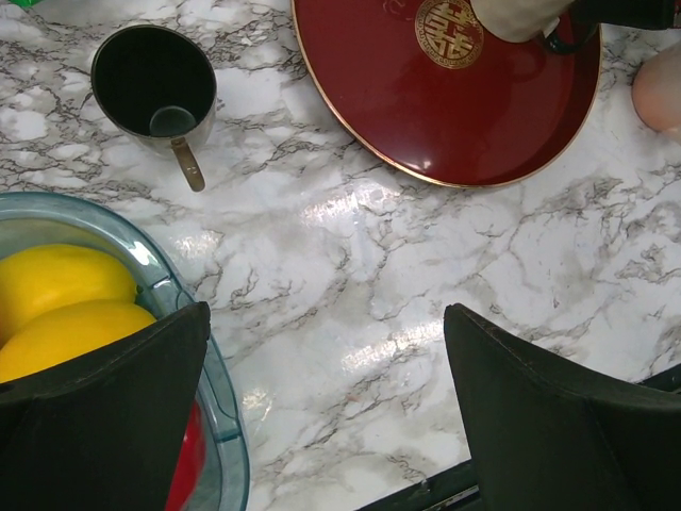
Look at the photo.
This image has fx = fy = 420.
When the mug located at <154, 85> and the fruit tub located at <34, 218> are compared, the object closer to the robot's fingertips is the fruit tub.
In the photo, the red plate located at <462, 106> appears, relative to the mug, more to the right.
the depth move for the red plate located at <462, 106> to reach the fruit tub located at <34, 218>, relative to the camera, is closer
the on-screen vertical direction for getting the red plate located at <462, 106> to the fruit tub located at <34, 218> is down
